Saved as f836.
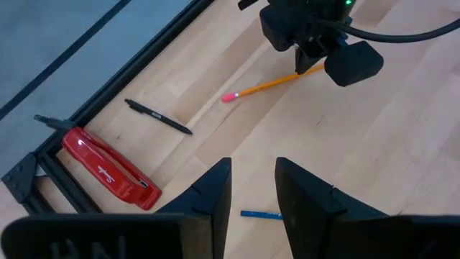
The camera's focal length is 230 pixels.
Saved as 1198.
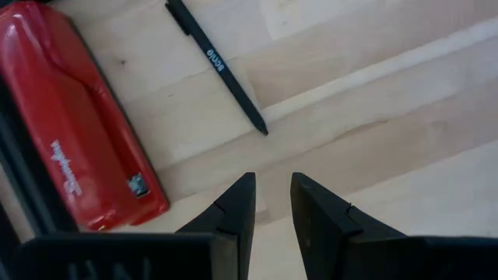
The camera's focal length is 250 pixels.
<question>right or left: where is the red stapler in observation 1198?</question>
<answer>left</answer>
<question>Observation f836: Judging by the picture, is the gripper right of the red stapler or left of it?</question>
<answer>right</answer>
